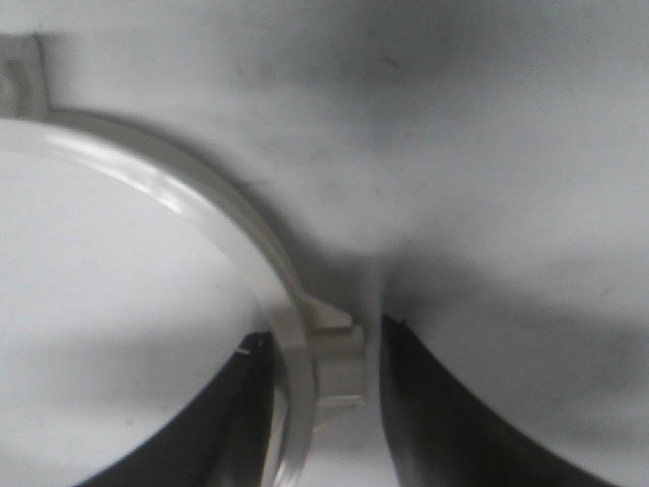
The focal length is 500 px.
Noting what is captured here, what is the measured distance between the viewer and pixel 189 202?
10.7 centimetres

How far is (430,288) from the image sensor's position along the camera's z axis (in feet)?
0.41

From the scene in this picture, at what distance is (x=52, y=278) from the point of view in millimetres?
120

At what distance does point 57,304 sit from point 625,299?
5.53 inches

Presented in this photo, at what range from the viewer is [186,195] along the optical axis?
0.351 ft

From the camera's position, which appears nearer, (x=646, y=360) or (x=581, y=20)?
(x=581, y=20)

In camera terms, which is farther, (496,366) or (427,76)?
(496,366)

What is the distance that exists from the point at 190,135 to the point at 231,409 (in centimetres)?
6.1

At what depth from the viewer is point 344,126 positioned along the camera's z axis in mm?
113

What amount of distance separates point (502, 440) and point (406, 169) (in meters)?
0.06

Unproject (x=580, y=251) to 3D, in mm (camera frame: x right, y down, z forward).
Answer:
(63, 5, 123)

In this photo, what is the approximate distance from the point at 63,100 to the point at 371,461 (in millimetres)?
118

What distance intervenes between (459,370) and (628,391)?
46 millimetres

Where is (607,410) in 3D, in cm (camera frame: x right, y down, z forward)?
(7.7, 4.8, 13.5)

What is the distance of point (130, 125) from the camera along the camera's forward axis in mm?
111

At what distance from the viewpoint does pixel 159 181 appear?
0.352 feet

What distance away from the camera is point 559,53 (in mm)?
110

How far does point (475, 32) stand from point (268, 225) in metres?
0.06

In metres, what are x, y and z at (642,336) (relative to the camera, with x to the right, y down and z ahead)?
(0.083, 0.027, 0.130)

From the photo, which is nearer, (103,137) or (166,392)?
(103,137)

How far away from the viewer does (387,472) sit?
0.455ft
